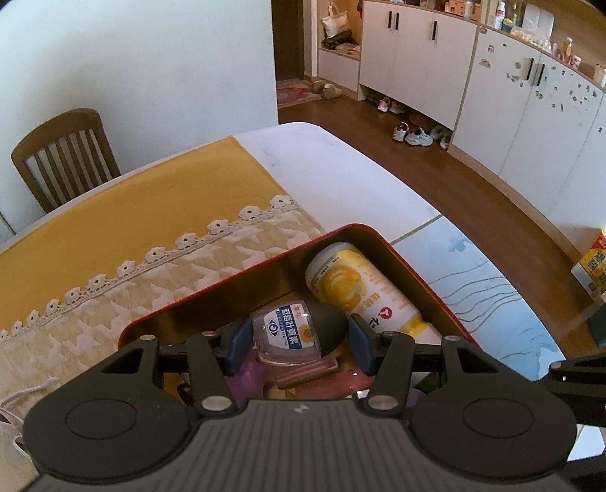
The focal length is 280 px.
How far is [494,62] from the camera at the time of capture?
103.9cm

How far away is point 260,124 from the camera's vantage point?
1128 millimetres

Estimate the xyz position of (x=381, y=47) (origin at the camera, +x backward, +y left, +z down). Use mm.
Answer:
(-1677, -618, -1555)

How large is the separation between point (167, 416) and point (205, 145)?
1.264 ft

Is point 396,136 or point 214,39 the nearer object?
point 214,39

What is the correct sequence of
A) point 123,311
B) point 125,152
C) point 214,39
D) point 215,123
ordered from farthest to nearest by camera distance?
point 215,123, point 125,152, point 214,39, point 123,311

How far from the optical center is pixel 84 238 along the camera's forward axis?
265mm

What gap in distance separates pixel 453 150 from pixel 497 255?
2.824 ft

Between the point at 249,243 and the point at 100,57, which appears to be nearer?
the point at 249,243

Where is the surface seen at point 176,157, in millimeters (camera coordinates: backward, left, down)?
(-354, 174, -132)

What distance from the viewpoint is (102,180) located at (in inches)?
29.97

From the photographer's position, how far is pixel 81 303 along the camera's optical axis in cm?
21.4

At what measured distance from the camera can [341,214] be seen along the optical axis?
0.285m

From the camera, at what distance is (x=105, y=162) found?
69.1 cm

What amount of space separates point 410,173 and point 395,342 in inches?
65.59

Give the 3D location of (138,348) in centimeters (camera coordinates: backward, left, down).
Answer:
(-8.3, 5.6, 3.4)

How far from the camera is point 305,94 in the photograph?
232.3 centimetres

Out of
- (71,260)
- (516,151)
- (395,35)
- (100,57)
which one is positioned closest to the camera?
(71,260)

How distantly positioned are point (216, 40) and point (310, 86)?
1921 mm

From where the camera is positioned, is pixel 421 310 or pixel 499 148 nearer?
pixel 421 310

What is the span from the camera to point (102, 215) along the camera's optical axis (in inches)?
11.30

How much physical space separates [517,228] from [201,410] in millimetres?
1764

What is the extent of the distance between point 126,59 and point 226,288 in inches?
37.89
